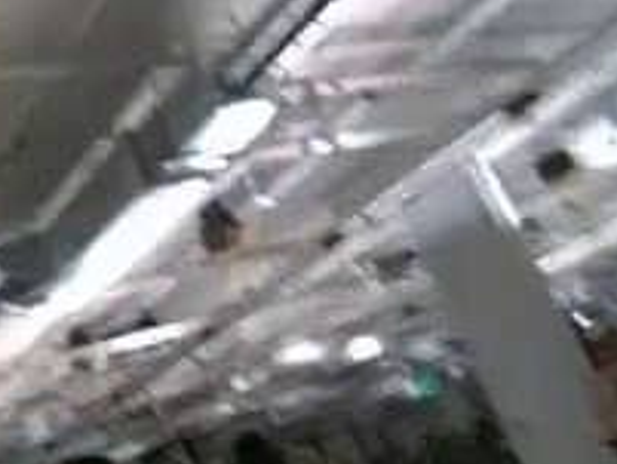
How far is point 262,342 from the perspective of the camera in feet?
15.624

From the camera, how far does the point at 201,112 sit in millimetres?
3166

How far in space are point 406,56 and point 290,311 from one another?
1671mm

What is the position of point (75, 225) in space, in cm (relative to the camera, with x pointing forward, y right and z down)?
(355.2, -85.4, -2.3)

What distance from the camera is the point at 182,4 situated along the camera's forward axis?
277.2 cm

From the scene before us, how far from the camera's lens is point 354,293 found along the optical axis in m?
4.943

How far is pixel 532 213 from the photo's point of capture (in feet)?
14.991

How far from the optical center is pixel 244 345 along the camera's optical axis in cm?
472.5

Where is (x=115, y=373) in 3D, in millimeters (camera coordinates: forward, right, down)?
(4557, -910, 661)

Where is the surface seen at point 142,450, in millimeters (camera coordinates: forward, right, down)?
(4568, -783, 1025)

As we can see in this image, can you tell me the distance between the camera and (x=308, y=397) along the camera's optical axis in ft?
15.656

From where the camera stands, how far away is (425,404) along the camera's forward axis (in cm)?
488.8

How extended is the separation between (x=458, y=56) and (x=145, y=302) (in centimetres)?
177.6

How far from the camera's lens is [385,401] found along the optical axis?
4812 mm

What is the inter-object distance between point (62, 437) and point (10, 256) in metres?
1.206
